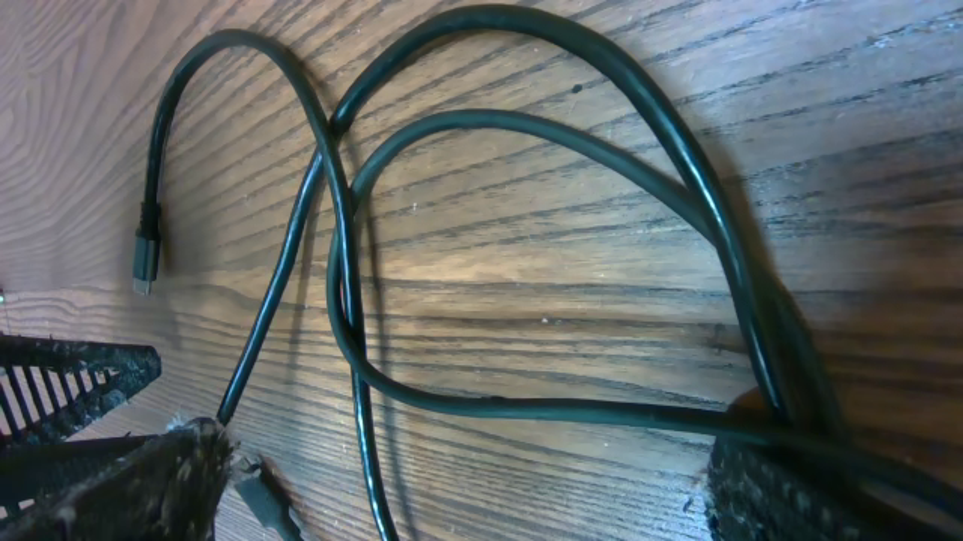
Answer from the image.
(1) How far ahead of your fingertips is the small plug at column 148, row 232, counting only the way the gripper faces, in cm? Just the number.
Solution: 12.8
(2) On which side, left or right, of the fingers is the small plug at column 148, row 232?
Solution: left
